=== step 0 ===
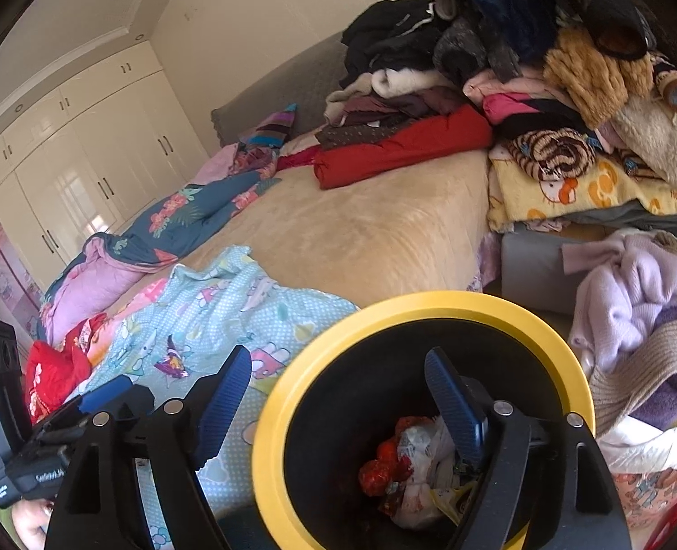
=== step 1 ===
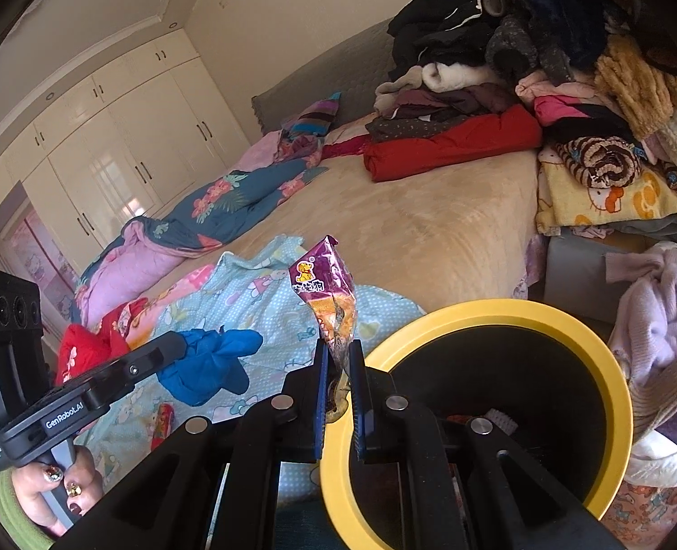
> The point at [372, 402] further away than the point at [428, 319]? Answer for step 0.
Yep
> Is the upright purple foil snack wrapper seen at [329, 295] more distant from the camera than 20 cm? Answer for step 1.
Nope
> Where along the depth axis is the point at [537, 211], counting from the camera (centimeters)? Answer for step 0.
50.5 cm
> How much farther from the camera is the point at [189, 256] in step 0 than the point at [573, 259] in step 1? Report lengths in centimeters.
39.2 cm
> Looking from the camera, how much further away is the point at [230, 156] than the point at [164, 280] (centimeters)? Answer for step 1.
168.7 cm
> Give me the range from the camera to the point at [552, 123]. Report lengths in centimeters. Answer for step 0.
40.1 cm
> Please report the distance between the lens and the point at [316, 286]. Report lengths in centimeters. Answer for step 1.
12.7 cm
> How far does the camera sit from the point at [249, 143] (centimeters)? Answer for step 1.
286.9 cm
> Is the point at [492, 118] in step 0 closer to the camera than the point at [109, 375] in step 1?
Nope
